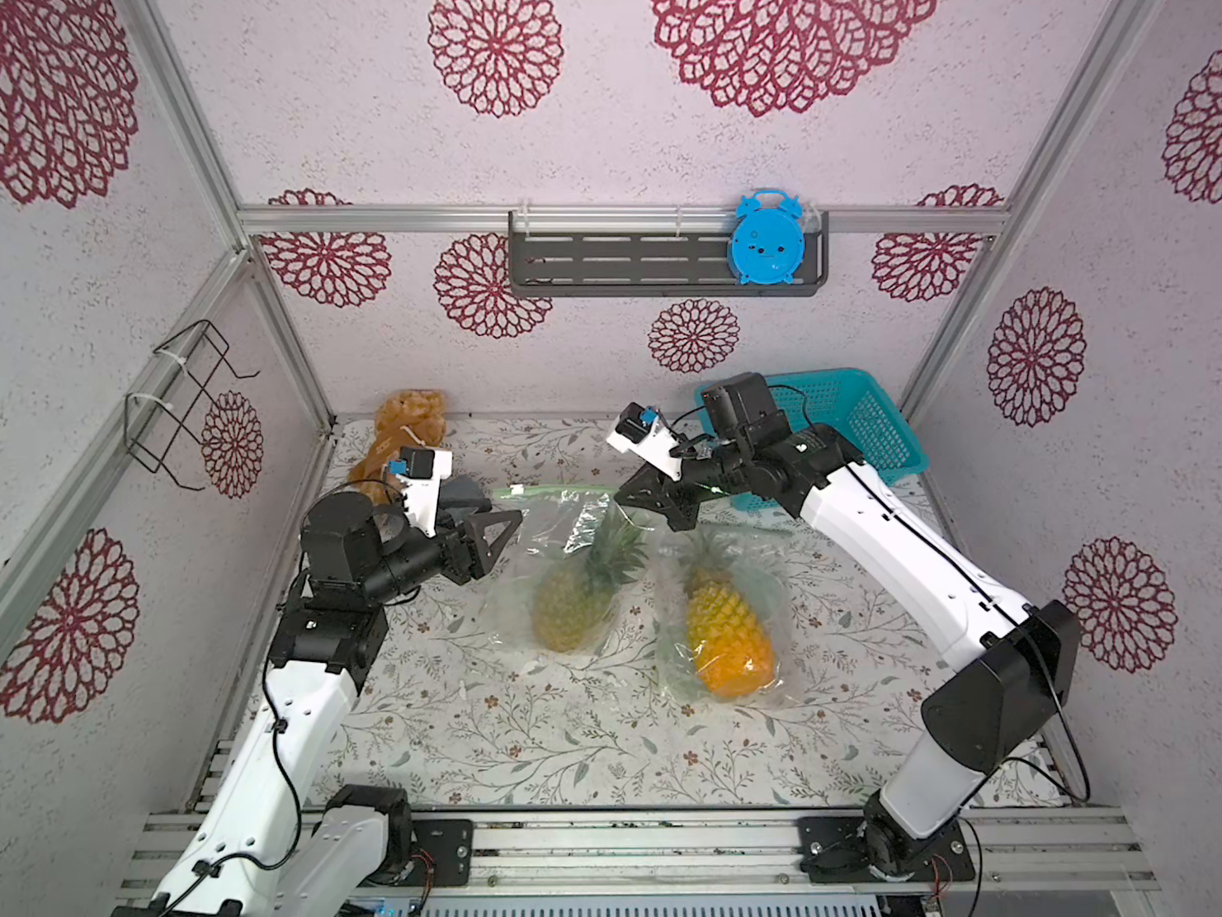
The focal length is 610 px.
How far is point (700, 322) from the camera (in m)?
1.127
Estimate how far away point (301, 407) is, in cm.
122.2
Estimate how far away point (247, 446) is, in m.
1.016
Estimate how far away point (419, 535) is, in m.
0.642
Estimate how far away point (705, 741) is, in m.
0.842
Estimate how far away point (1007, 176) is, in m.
0.918
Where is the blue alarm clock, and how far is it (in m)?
(766, 242), 0.902 m
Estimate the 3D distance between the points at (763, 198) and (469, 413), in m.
0.683
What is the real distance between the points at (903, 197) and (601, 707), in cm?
89.4
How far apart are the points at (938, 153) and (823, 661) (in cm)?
76.4
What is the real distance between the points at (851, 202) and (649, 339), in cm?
39.4
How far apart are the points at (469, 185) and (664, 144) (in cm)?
29.4
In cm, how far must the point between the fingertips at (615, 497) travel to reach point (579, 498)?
4.6
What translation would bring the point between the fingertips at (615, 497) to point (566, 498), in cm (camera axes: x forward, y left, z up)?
-2.3, 5.9, 0.0
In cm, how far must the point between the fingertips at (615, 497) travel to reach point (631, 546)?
8.3
